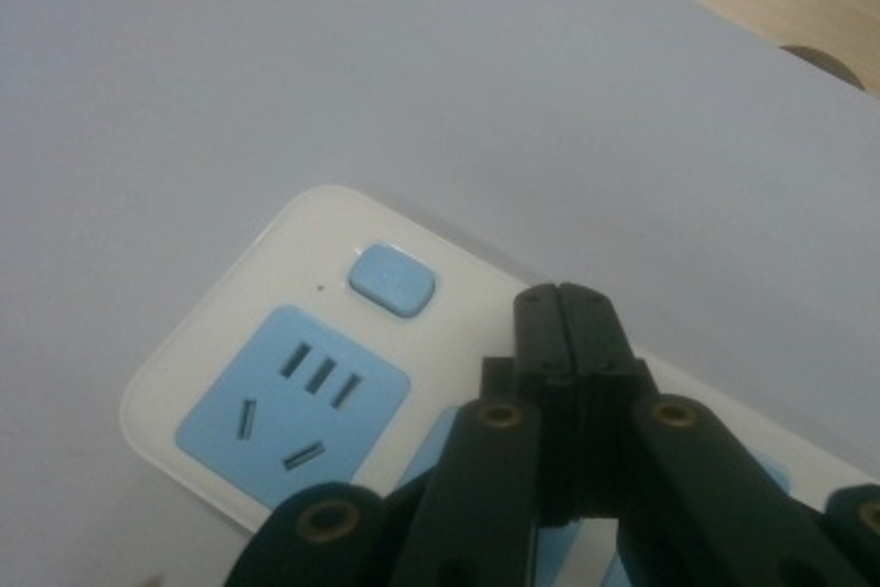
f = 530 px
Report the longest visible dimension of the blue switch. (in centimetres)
1.9 centimeters

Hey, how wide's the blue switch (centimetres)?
1.3 centimeters

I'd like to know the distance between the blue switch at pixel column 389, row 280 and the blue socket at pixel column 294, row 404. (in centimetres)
3.2 centimeters

